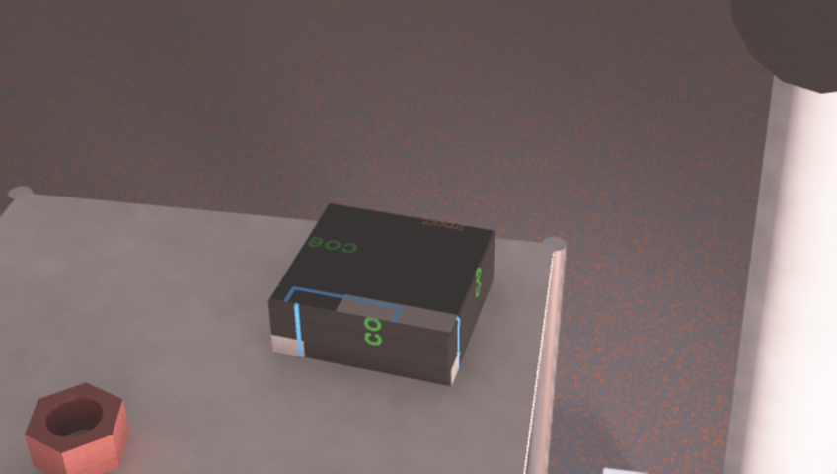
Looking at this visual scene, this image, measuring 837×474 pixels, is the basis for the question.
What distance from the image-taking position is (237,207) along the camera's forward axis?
66.69 inches

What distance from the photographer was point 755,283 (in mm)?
619

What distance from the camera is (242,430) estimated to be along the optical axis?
456 mm

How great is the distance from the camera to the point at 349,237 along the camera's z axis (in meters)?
0.509

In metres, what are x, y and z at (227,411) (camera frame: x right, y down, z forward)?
(-0.075, 0.068, 0.464)

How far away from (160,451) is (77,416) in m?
0.035

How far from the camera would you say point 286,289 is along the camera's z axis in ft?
1.575

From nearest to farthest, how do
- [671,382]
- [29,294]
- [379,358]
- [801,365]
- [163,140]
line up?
[379,358] → [29,294] → [801,365] → [671,382] → [163,140]

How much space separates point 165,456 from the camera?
445 millimetres

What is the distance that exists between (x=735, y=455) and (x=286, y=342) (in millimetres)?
319

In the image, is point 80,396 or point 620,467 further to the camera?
point 620,467

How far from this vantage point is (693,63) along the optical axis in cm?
204.0

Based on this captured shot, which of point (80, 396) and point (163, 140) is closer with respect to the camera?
point (80, 396)

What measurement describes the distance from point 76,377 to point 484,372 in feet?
0.542

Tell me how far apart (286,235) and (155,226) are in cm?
6.4

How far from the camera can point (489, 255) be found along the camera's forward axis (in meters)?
0.508

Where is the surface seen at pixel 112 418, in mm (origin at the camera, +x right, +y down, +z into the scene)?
(-113, 67, 437)
